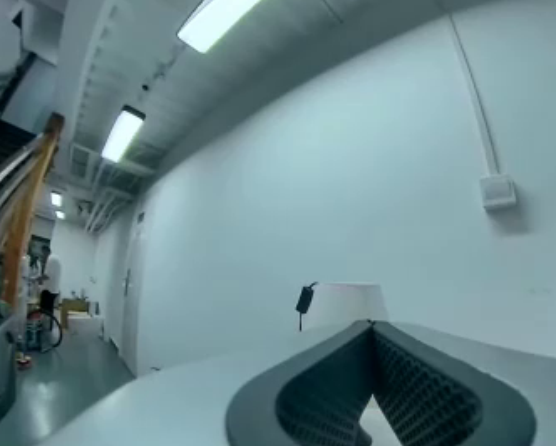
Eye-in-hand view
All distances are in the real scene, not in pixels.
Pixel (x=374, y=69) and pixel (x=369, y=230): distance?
Estimated: 71.4 centimeters.

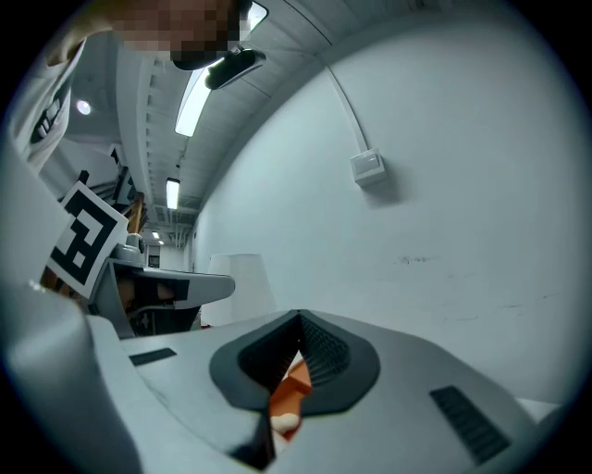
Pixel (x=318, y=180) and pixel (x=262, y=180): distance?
Estimated: 43.9 centimeters.

